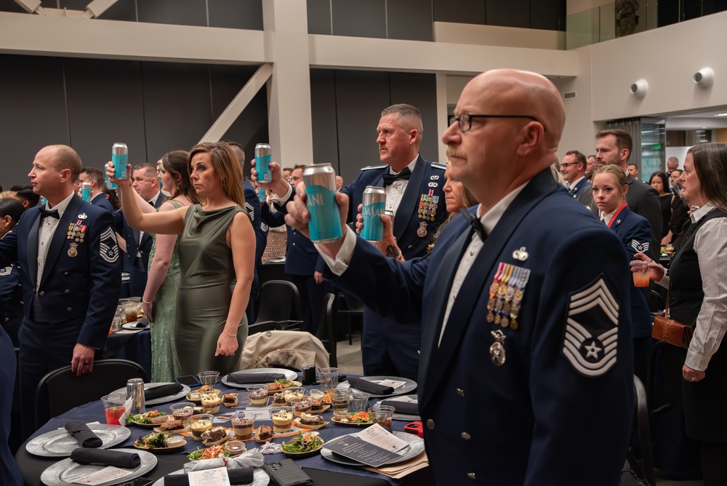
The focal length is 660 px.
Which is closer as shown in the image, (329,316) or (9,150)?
(329,316)

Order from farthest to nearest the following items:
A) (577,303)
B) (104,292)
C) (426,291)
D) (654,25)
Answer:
(654,25) → (104,292) → (426,291) → (577,303)

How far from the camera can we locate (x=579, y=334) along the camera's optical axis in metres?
1.23

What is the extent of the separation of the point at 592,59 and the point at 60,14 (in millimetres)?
10330

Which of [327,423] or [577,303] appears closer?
[577,303]

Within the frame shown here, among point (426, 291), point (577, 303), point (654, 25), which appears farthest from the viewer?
point (654, 25)

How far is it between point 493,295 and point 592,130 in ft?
46.1

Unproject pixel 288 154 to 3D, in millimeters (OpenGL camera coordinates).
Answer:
(-1244, 1475, -11023)

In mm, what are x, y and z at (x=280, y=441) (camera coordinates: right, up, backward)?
(-272, -650, -2158)

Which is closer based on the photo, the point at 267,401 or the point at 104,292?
the point at 267,401

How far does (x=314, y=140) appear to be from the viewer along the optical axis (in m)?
12.1

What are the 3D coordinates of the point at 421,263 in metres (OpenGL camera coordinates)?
(0.16, -0.05, -1.81)

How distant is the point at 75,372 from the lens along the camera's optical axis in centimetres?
308

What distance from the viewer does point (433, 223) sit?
11.3ft

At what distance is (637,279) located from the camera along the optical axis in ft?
11.0

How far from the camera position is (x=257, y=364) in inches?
127

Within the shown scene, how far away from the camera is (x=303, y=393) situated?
2.55 metres

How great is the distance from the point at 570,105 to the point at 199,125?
27.5 feet

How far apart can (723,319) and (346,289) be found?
2.08 m

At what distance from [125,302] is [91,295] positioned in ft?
2.96

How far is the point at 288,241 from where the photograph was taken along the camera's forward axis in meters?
6.71

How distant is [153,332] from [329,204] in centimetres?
284

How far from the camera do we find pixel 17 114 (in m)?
9.53
